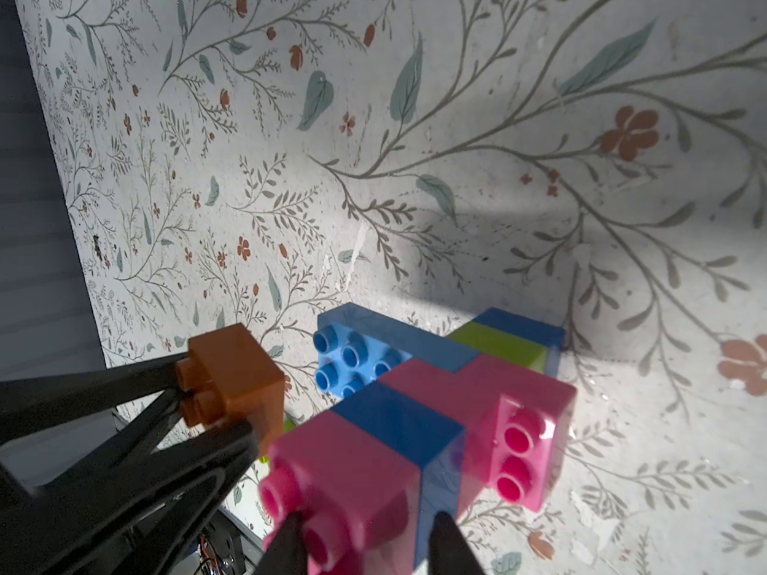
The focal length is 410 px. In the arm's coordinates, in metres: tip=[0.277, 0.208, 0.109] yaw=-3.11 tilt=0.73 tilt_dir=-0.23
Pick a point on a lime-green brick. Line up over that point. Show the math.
Lime-green brick: pixel (487, 340)
Spot straight below the gripper: (377, 533)
Gap right in the image ~ -0.011 m, after correcting for the viewing angle (in raw pixels, the point is right of the landing spot)
Gap up in the image ~ 0.018 m
Image right, in the arm's axes = (cos(yaw), sin(yaw)) = (cos(-3.11), sin(-3.11)) = (-1.000, -0.032)
Image up, in the arm's axes = (-sin(yaw), cos(yaw)) = (0.032, -1.000)
Move = gap right * image right + gap up * image up = -0.011 * (-1.000, -0.032) + 0.018 * (0.032, -1.000) = (0.012, -0.018) m
New position = tip + move = (0.277, 0.208) + (0.012, -0.018) = (0.289, 0.190) m
Distance to move = sqrt(0.012**2 + (-0.018)**2) = 0.022 m
Lined up to begin with (within 0.02 m)? 0.022 >= 0.02, so no
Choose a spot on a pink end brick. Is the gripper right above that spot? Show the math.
Pink end brick: pixel (340, 478)
Spot straight below the gripper: (377, 533)
Gap right in the image ~ -0.005 m
Gap up in the image ~ 0.015 m
Image right, in the arm's axes = (cos(yaw), sin(yaw)) = (cos(-3.11), sin(-3.11)) = (-1.000, -0.032)
Image up, in the arm's axes = (-sin(yaw), cos(yaw)) = (0.032, -1.000)
Move = gap right * image right + gap up * image up = -0.005 * (-1.000, -0.032) + 0.015 * (0.032, -1.000) = (0.005, -0.015) m
New position = tip + move = (0.277, 0.208) + (0.005, -0.015) = (0.282, 0.193) m
Distance to move = sqrt(0.005**2 + (-0.015)**2) = 0.016 m
Lined up (within 0.02 m)? 0.016 < 0.02, so yes
